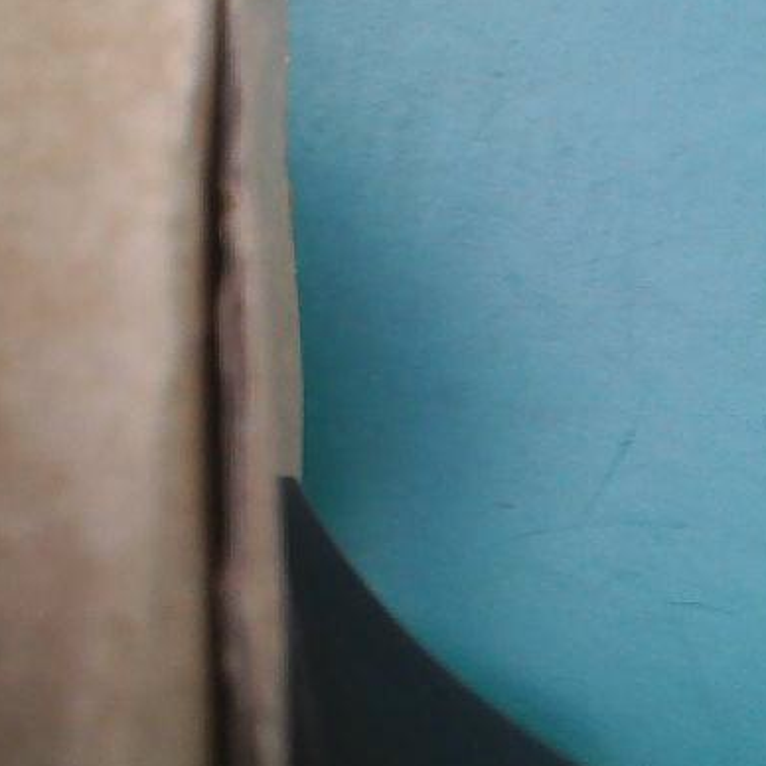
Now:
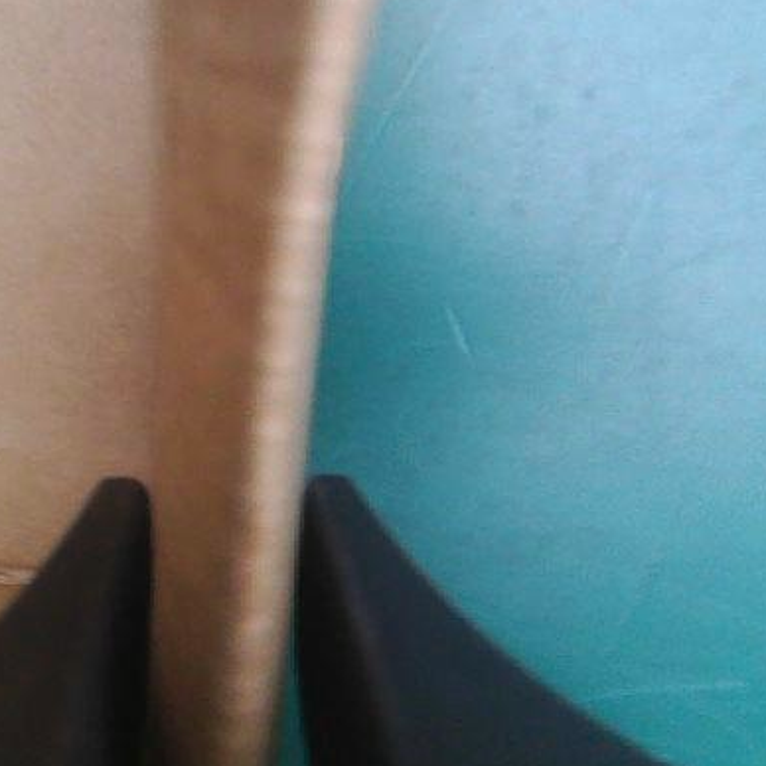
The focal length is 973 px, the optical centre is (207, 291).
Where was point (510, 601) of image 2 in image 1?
[525, 448]
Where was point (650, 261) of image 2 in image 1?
[628, 240]
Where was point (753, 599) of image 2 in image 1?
[678, 464]
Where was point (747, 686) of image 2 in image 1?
[672, 525]
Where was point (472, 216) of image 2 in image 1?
[526, 201]
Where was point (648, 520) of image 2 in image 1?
[616, 403]
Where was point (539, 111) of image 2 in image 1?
[571, 146]
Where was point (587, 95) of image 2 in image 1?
[598, 140]
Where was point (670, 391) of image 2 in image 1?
[634, 321]
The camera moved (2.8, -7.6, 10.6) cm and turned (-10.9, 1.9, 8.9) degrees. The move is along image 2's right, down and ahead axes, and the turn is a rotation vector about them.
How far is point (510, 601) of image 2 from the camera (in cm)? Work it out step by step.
Match in image 1: (525, 448)
Lens distortion: small
Without the rotation = (525, 448) rotated by (10.9, -1.9, -8.9) degrees = (493, 214)
Shift in y = 214 - 601 = -387 px
Pixels from centre = 214 - 291 = -77 px
Depth = (focal length · move down - pixels from centre · move ahead) / shift = (973 · (-7.6) - (-77) · 10.6) / (-387) = (-7394.8 - (-816.2)) / (-387) = -6578.6 / (-387) = 17.0 cm
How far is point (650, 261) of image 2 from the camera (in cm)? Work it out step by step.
Match in image 1: (628, 240)
Lens distortion: small
Without the rotation = (628, 240) rotated by (10.9, -1.9, -8.9) degrees = (576, -12)
Shift in y = -12 - 261 = -273 px
Pixels from centre = -12 - 291 = -303 px
Depth = (focal length · move down - pixels from centre · move ahead) / shift = (973 · (-7.6) - (-303) · 10.6) / (-273) = (-7394.8 - (-3211.8)) / (-273) = -4183 / (-273) = 15.3 cm
